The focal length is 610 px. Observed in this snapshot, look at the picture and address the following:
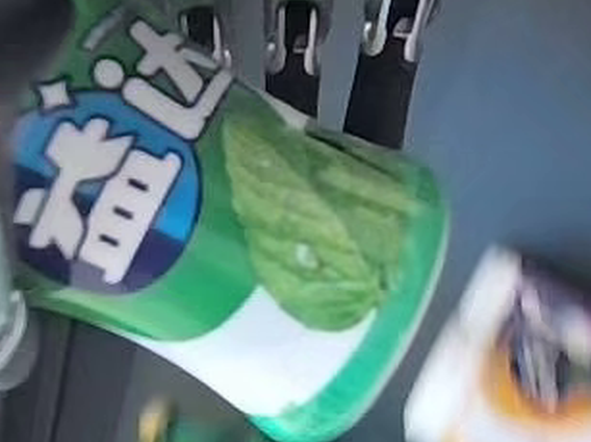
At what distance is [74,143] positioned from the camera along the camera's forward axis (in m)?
0.089

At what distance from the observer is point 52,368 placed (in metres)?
0.530

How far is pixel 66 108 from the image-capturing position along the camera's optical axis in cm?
8.9

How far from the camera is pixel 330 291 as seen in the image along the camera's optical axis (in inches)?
4.00

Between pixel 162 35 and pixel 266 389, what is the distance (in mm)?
63

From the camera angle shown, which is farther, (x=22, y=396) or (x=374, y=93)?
(x=22, y=396)

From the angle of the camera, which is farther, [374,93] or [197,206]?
[374,93]

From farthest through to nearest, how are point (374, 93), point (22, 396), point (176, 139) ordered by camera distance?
point (22, 396) → point (374, 93) → point (176, 139)

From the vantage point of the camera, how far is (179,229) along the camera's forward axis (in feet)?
0.308

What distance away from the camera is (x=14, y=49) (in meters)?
0.063

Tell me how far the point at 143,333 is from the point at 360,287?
37mm

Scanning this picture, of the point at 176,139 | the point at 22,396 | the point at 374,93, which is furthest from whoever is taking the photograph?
the point at 22,396

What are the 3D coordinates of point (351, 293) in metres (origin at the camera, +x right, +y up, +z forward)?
(0.009, -0.012, 0.102)

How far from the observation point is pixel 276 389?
0.106m

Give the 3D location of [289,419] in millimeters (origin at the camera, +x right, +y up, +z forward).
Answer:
(-1, -34, 110)

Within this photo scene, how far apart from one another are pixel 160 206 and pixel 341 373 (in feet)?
0.137

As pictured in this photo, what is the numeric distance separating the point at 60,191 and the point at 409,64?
8.3cm

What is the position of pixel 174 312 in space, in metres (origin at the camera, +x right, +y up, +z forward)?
(-0.020, -0.015, 0.098)

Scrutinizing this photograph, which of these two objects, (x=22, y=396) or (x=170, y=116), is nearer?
(x=170, y=116)

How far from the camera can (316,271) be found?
101 millimetres

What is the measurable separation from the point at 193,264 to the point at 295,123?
30 mm

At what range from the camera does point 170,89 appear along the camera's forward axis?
3.78 inches

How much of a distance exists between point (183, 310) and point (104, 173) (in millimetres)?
25
